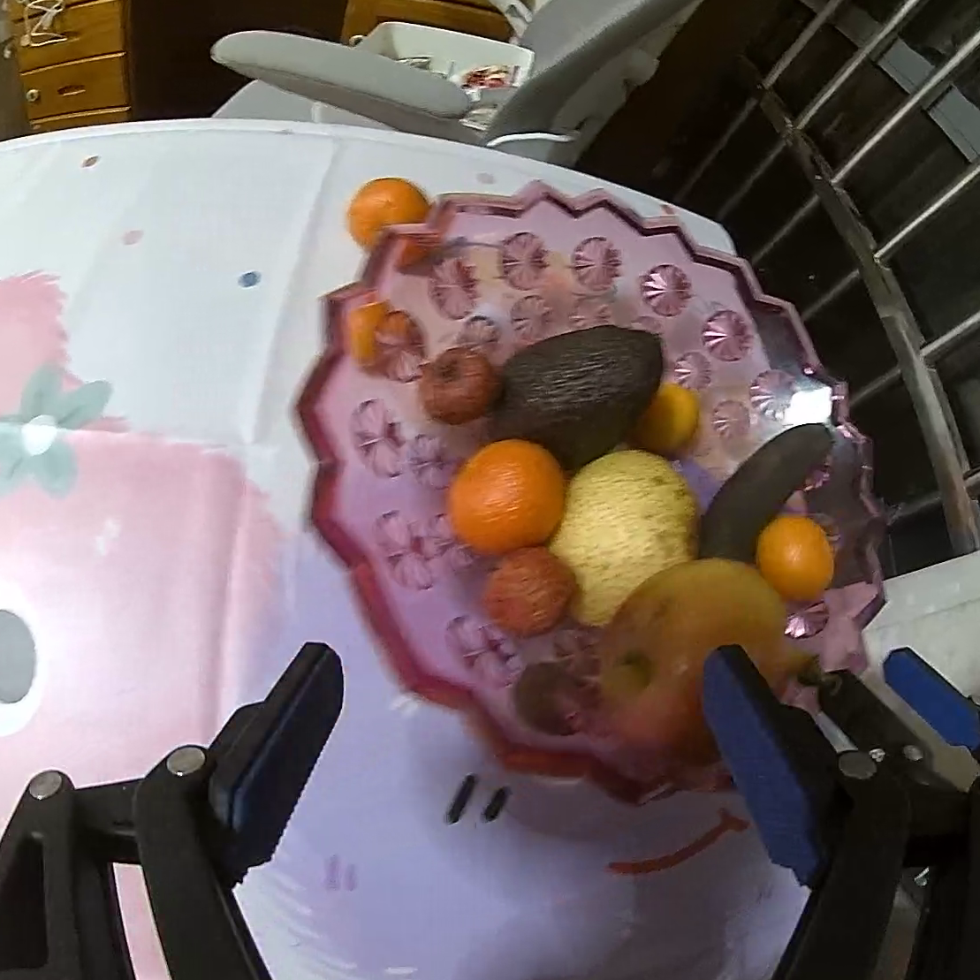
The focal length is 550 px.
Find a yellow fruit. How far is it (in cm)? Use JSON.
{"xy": [629, 518], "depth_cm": 19.2}
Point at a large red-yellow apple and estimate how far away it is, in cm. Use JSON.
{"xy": [697, 605], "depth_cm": 14.6}
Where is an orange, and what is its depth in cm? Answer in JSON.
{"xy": [506, 494], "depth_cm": 19.2}
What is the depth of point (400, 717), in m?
0.205
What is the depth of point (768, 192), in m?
0.532
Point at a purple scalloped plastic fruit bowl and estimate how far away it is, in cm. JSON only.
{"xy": [535, 266], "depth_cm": 25.2}
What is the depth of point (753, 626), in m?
0.142
